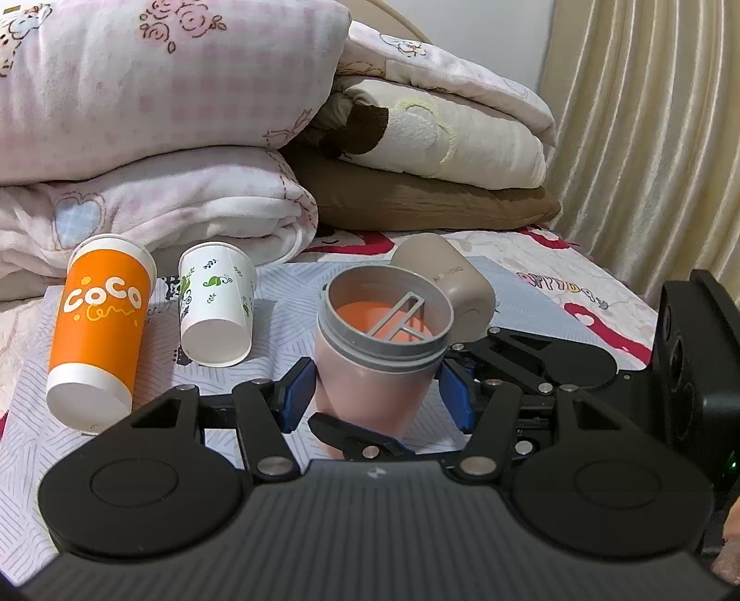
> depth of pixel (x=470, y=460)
62 millimetres
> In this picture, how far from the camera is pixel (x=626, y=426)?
66 millimetres
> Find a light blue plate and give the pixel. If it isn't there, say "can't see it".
can't see it
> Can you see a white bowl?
no
